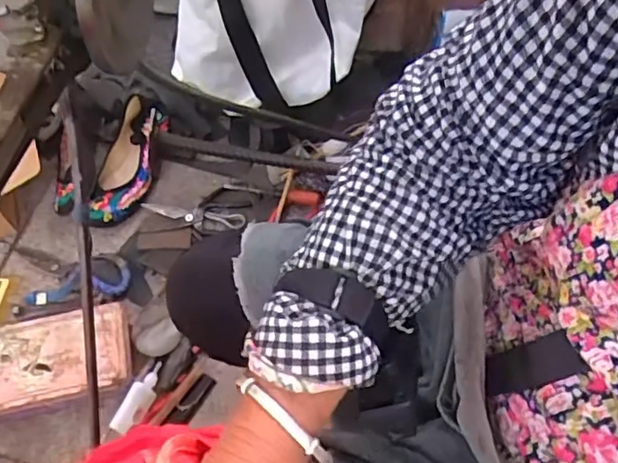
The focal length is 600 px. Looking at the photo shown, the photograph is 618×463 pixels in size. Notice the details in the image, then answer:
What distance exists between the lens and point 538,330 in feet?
1.125

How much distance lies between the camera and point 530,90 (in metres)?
0.264

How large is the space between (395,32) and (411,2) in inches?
2.18

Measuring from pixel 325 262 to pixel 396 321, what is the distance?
0.056 meters

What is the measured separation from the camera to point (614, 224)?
0.866 ft

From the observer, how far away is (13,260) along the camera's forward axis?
85.4 cm

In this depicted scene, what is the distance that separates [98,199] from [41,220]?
0.108 meters

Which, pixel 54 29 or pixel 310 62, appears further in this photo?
pixel 310 62

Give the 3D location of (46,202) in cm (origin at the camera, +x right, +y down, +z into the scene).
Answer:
(-38.9, -4.3, 87.7)

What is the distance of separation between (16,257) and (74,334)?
0.181m

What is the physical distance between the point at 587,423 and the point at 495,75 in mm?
179

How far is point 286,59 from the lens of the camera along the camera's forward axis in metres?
0.796

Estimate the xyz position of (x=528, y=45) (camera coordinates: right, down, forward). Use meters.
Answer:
(0.095, -0.080, 0.257)

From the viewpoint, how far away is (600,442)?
0.984ft

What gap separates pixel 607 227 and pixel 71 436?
694 mm

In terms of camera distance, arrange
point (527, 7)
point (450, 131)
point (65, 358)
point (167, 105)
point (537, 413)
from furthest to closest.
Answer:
point (167, 105) → point (65, 358) → point (537, 413) → point (450, 131) → point (527, 7)

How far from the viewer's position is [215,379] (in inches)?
30.42

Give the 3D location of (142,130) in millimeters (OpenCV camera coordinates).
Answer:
(-237, -144, 845)

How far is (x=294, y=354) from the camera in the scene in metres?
0.289

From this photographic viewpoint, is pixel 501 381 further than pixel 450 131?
Yes

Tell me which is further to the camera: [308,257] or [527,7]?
[308,257]

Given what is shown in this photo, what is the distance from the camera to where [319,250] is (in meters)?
0.324

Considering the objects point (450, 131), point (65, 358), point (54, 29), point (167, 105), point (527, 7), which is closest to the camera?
point (527, 7)
